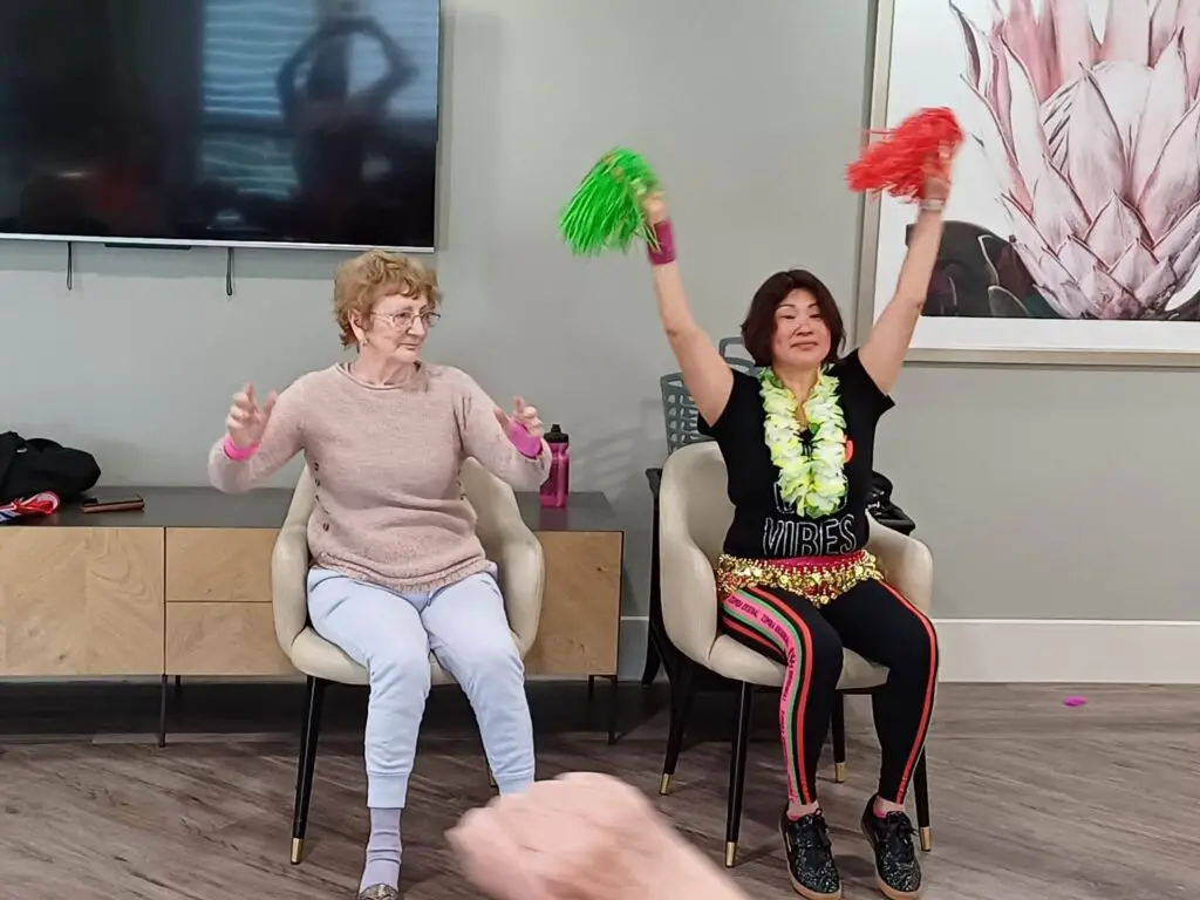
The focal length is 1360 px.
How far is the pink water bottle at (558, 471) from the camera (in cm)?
313.7
